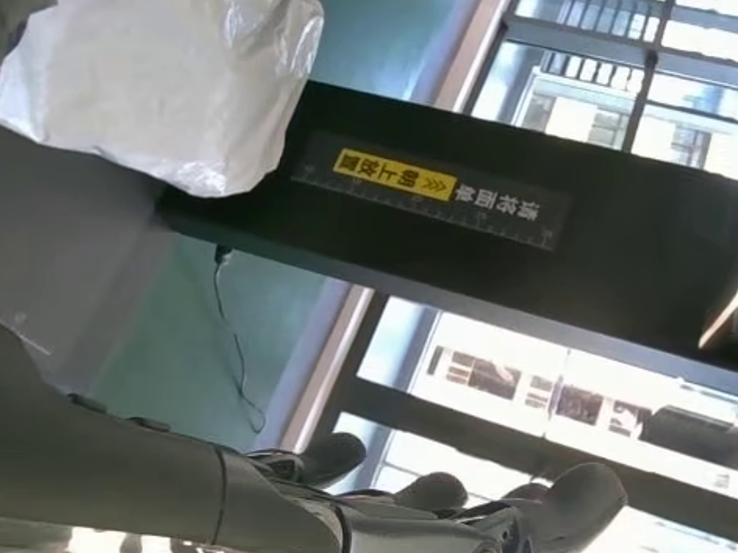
The camera depth at the package at (171, 64) is 38.1 cm.
From the lens, the point at (462, 210) is about 46.8 cm away.
Relative to the camera, the point at (71, 200) sits at a depth of 43.9 cm.
The camera is separated from the point at (100, 102) by 38.2 cm.
Of the point at (219, 99) and the point at (402, 205), the shallower in depth is the point at (219, 99).
Relative to the camera, the point at (501, 205) sits at a depth of 46.5 cm.
